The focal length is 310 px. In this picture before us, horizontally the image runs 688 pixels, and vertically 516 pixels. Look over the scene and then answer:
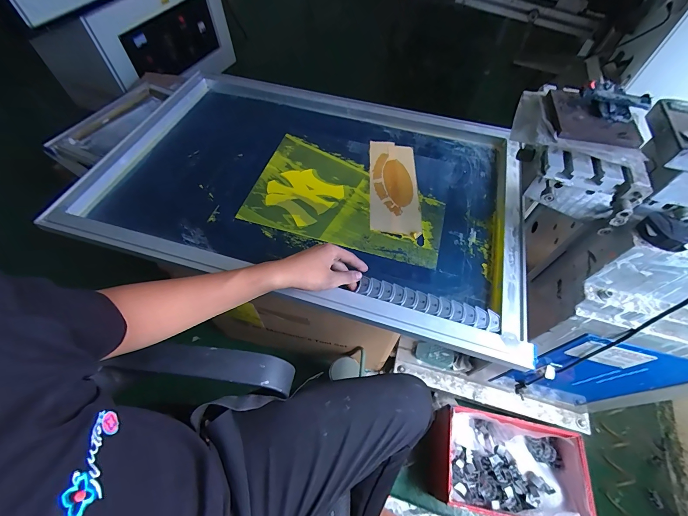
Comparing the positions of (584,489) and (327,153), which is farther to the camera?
(584,489)

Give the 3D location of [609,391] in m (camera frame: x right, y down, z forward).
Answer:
(0.653, 0.329, 0.766)

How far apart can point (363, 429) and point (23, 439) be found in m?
0.45

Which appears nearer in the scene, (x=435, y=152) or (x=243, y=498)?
(x=243, y=498)

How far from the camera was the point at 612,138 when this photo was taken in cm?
40.0

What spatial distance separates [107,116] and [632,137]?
1.68 meters

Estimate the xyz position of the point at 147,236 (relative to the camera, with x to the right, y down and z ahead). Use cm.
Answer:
(-36.2, -3.9, 57.3)

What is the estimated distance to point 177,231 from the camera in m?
0.61

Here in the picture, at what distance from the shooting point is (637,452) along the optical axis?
98.5 cm

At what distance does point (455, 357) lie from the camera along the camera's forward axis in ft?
3.18

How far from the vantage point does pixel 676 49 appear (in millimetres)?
643

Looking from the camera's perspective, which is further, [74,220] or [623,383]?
[623,383]

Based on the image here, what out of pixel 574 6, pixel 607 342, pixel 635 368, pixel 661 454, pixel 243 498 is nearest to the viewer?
pixel 243 498

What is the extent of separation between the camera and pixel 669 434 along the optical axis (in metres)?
1.01

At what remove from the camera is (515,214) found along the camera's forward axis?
61.6 centimetres

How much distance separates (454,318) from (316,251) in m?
0.24

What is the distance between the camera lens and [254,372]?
0.48 metres

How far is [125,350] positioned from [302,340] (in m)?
0.57

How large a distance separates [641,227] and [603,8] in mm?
758

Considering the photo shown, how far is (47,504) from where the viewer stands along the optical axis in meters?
0.17

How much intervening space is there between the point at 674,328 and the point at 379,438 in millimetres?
523

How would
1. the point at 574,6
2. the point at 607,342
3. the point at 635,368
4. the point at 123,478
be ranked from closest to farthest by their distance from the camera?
the point at 123,478 → the point at 607,342 → the point at 635,368 → the point at 574,6

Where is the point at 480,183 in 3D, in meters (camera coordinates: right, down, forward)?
(0.304, -0.167, 0.696)
